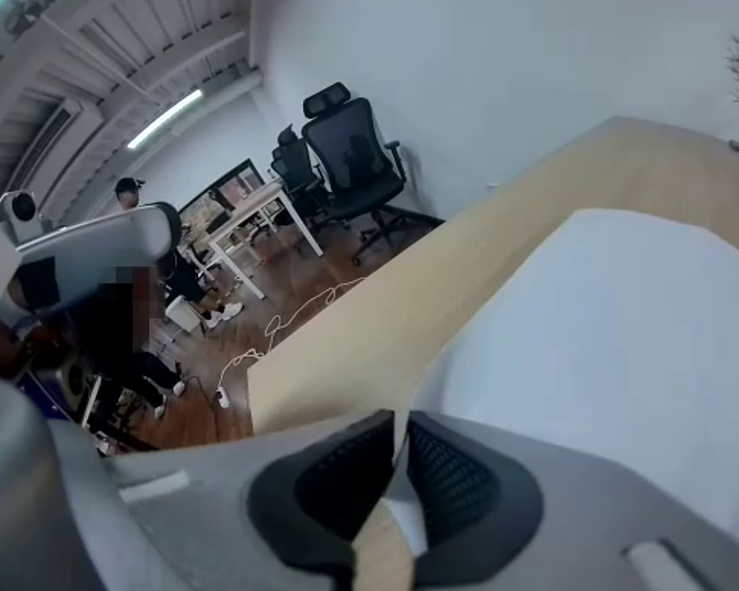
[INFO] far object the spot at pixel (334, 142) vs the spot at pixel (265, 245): The spot at pixel (265, 245)
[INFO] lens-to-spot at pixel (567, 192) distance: 0.19 m
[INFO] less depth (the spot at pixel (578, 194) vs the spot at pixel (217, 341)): The spot at pixel (578, 194)
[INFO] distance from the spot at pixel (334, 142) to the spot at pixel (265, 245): 2.38 m
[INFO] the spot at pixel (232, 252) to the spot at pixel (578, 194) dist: 4.76 m
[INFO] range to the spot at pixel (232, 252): 3.98 m
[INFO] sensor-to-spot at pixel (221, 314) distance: 2.48 m
